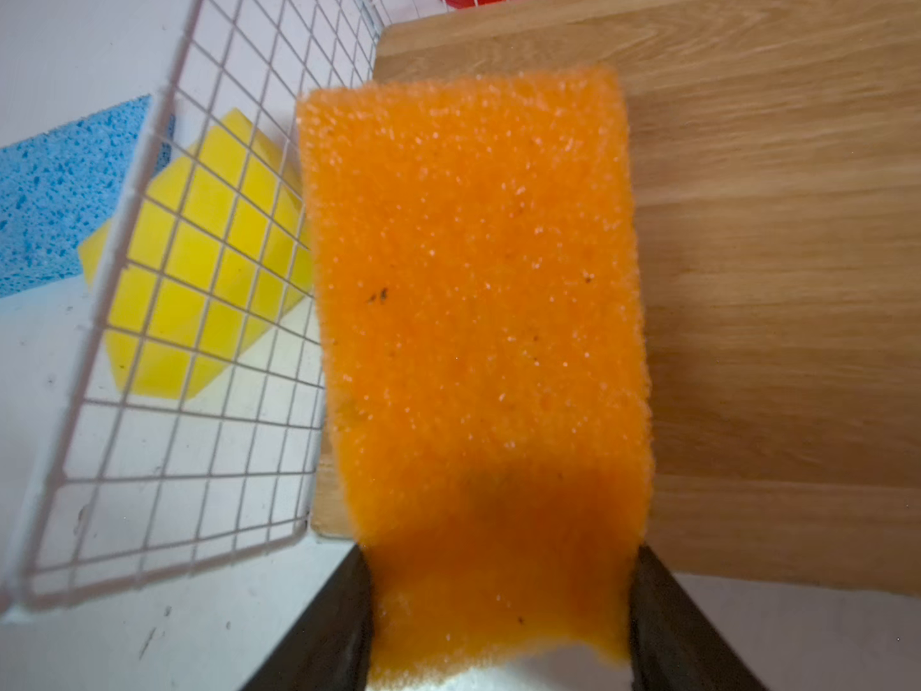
Width of the orange rectangular foam sponge seen at (x=467, y=183) please.
=> Around 6.4cm, I'd say.
How much is the distance from the orange rectangular foam sponge seen at (x=467, y=183) to the thin speckled blue sponge seen at (x=38, y=194)?
=> approx 25.0cm
